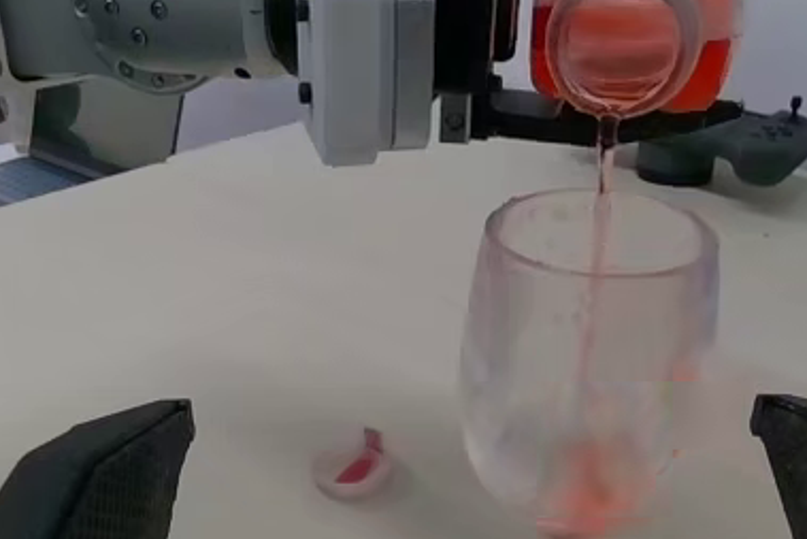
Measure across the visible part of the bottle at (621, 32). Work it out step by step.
True size ≈ 5.6 cm
Edges: (532, 28), (736, 39)
Apparent size = √((736 − 532)² + (39 − 28)²) = 204 px
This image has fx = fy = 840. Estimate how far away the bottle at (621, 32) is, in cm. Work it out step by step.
Depth = focal length × true size / apparent size = 840 × 5.6 / 204 = 23.1 cm
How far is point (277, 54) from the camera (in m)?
0.263
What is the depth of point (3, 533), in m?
0.067
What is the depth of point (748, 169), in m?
0.633
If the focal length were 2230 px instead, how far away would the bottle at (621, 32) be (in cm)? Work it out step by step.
Depth = focal length × true size / apparent size = 2230 × 5.6 / 204 = 61.2 cm
